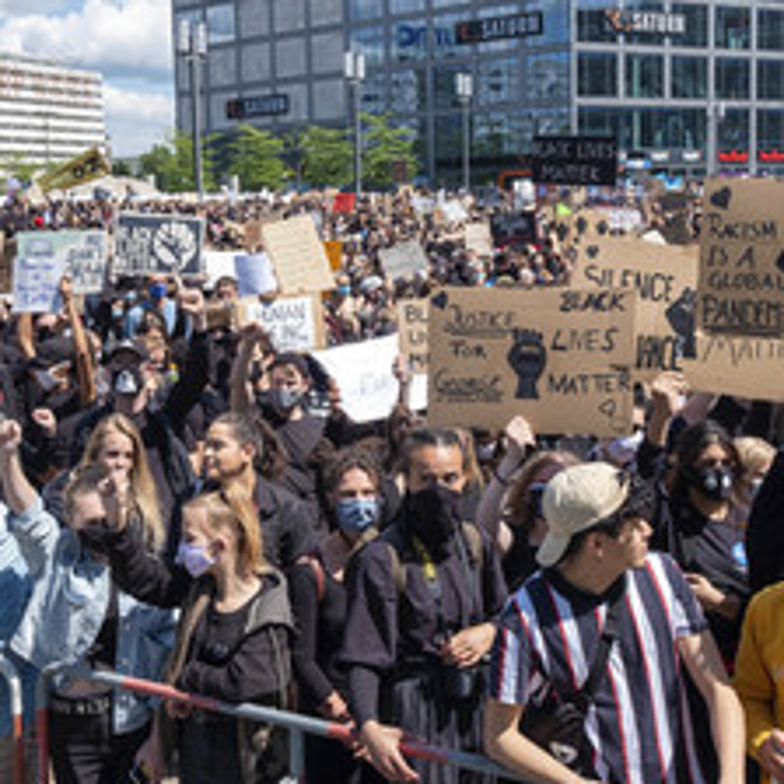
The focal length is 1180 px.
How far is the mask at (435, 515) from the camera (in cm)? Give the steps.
Edge pixels: (434, 485), (434, 555)
Real span ≈ 17.0 cm
Span in the image = 555 - 485 = 70 px
Depth = focal length * real span / span in the image = 1180 * 17.0 / 70 = 286.6 cm
